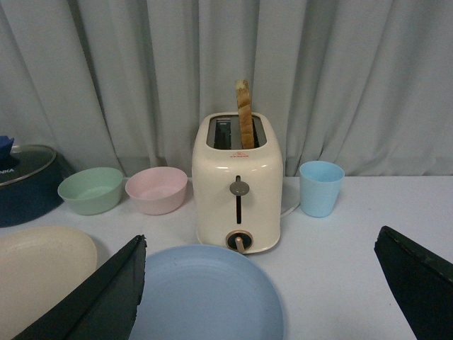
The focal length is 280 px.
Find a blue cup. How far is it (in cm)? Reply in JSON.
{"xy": [313, 197], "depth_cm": 48.9}
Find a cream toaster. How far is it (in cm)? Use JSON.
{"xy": [238, 180], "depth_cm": 35.3}
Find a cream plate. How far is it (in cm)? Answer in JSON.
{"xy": [46, 261], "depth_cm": 42.4}
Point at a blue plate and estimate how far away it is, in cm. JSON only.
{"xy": [205, 292], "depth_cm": 37.3}
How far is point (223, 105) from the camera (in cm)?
52.6
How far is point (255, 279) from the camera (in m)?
0.373
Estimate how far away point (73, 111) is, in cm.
53.7
